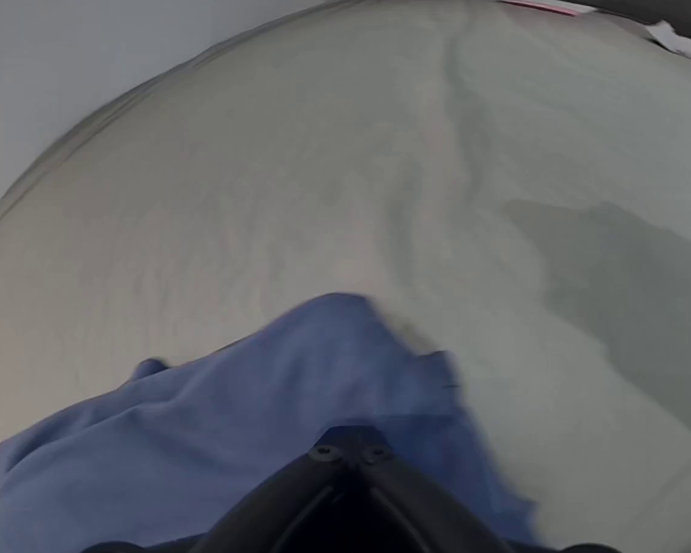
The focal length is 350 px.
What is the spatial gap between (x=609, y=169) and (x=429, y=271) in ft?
0.56

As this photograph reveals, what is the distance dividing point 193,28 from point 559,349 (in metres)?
1.35

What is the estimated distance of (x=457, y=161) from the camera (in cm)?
24.0

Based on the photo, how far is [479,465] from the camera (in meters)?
0.11

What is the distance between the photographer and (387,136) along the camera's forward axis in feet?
0.93

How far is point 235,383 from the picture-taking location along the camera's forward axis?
15.4cm

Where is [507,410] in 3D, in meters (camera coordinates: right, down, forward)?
(0.068, 0.057, 0.129)

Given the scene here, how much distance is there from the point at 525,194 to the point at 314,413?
0.19m

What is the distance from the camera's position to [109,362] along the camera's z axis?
0.20m

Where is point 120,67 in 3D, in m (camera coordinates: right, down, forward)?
(-0.773, -0.713, 0.878)

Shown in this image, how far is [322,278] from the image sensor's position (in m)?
0.20

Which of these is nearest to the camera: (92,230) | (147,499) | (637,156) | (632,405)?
(632,405)

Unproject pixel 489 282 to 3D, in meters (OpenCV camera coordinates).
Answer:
(0.075, 0.003, 0.171)

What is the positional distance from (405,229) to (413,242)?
0.041 feet

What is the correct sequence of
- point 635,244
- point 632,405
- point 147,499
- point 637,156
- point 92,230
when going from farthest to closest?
point 92,230, point 637,156, point 635,244, point 147,499, point 632,405

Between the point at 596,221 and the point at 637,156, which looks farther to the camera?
the point at 637,156

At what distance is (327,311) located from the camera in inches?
6.44

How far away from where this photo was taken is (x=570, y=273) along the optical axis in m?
0.16

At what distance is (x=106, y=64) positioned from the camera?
84.2 cm

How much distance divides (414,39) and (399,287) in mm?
490

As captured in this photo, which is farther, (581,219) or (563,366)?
(581,219)

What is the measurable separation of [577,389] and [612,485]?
47 mm

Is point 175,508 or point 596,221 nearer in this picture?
point 175,508
